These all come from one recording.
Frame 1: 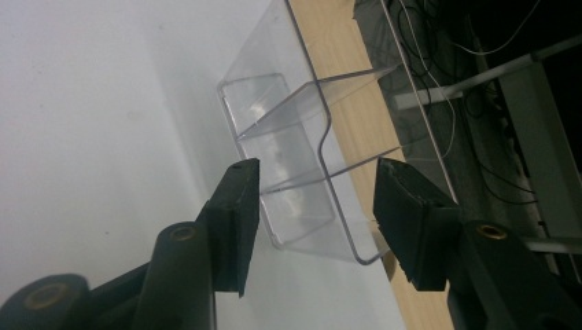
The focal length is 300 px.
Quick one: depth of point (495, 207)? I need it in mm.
1500 millimetres
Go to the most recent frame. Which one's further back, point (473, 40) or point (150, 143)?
point (473, 40)
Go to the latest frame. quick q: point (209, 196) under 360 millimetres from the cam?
yes
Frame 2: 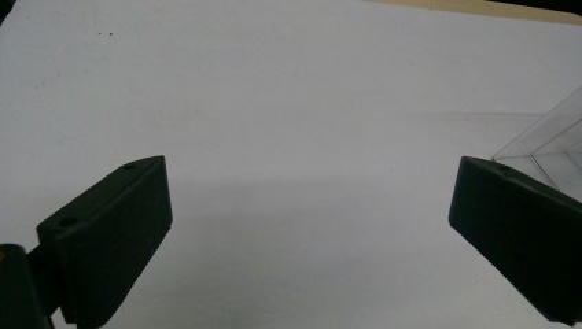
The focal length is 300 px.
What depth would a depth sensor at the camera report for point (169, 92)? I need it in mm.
203 millimetres
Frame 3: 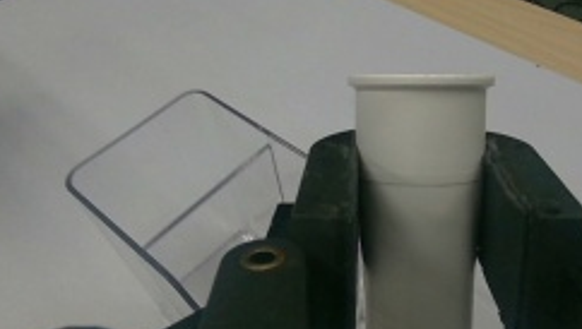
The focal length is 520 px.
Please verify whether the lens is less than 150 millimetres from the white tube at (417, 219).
yes
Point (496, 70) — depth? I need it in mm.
350 millimetres
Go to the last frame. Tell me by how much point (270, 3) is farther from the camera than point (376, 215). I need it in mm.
346 millimetres
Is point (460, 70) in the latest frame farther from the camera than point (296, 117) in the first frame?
yes
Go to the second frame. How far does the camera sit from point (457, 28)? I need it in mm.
356 millimetres
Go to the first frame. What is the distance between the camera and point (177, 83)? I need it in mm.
198 millimetres
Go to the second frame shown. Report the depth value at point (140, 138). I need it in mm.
179 millimetres
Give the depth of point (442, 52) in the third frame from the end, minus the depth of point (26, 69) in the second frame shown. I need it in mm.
1324 millimetres
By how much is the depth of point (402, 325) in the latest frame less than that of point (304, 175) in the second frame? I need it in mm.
97 millimetres
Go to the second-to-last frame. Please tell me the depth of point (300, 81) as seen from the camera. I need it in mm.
238 millimetres
